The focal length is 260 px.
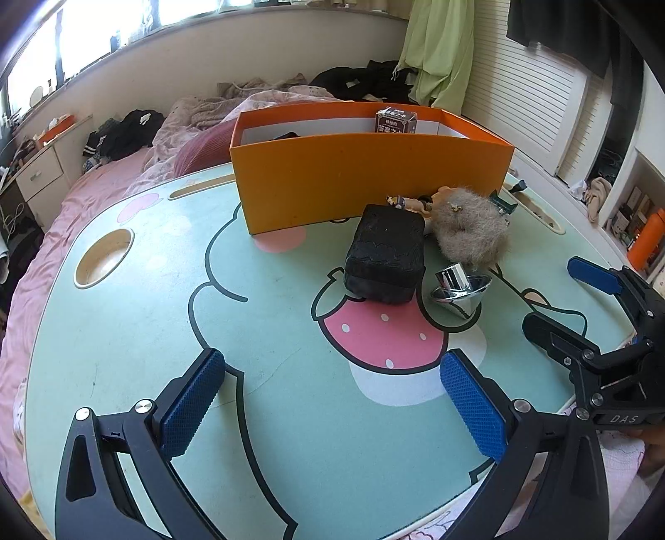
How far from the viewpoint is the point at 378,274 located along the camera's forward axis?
0.13 m

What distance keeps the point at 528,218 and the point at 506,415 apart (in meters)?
0.27

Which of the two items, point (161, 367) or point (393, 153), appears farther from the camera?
point (393, 153)

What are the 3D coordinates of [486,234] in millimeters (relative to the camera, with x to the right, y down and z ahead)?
(97, -32, 138)

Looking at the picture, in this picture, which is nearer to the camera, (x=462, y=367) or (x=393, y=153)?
(x=462, y=367)

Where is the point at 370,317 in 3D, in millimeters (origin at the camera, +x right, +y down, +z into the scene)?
(21, 19, 144)

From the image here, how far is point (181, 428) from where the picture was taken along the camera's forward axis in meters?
0.06

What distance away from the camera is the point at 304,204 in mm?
179

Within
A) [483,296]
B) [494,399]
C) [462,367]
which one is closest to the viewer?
[494,399]

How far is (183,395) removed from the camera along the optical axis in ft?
0.24

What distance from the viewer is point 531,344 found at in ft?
0.42

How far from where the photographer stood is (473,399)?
0.08m

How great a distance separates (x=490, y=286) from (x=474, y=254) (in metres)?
0.04

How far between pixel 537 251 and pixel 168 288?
323 millimetres

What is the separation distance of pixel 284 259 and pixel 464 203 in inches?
5.13

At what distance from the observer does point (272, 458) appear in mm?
93

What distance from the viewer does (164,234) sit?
18.2 centimetres

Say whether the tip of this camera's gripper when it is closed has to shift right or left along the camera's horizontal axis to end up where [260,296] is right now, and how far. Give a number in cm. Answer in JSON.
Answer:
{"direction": "left", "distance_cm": 4.5}

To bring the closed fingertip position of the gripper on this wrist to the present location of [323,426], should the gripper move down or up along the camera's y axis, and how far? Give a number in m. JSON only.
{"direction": "down", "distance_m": 0.032}

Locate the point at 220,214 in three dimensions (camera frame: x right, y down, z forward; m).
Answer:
(-0.100, -0.061, 0.204)

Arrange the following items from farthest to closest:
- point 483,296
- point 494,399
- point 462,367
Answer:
point 483,296
point 462,367
point 494,399

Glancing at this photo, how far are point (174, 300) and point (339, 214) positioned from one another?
138mm

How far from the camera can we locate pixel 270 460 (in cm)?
9.3

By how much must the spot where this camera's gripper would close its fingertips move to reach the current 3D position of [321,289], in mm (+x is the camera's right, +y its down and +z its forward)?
(-7, -32, 27)

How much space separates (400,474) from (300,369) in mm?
73

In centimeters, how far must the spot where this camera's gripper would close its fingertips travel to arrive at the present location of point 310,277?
5.3

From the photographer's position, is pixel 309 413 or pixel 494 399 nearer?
pixel 494 399
